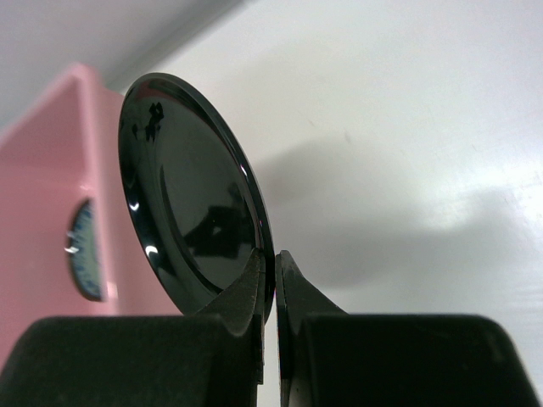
**What's the depth of pixel (525, 184) in this frame?**
258 mm

**Which of the two, pixel (435, 116) or pixel (130, 31), is further from the camera?**
pixel (130, 31)

**Which would the camera see as farther away: pixel (29, 47) or pixel (270, 393)?**
pixel (29, 47)

**I'd like the distance from the camera to pixel (321, 270).**
351 mm

**Find the depth of pixel (71, 77).**
357 mm

